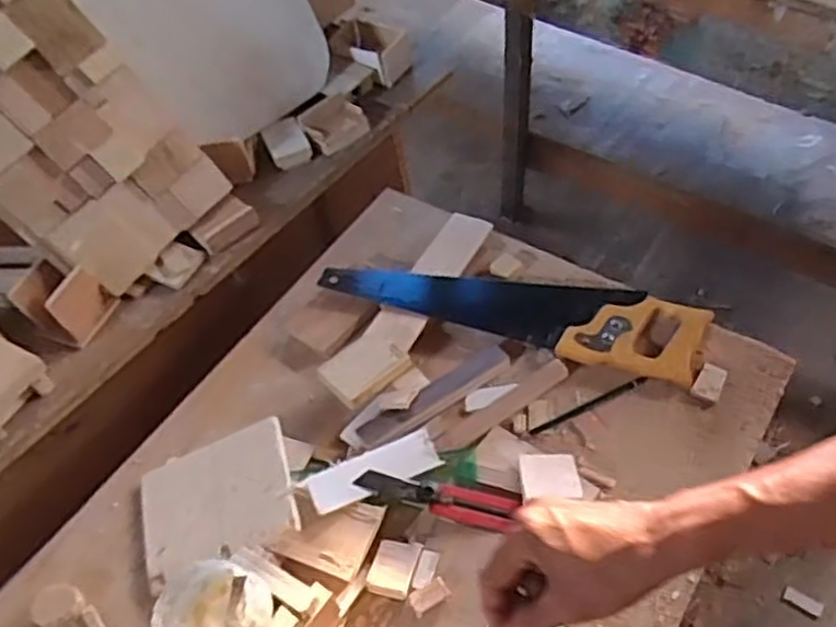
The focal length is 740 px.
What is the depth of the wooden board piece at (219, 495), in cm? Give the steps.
Opposite edges: (141, 533), (291, 474)
Physical size ≈ 14.6 cm
Size in the image = √((291 - 141)² + (533 - 474)²) = 161 px
Depth = focal length × physical size / size in the image = 740 × 14.6 / 161 = 67.1 cm
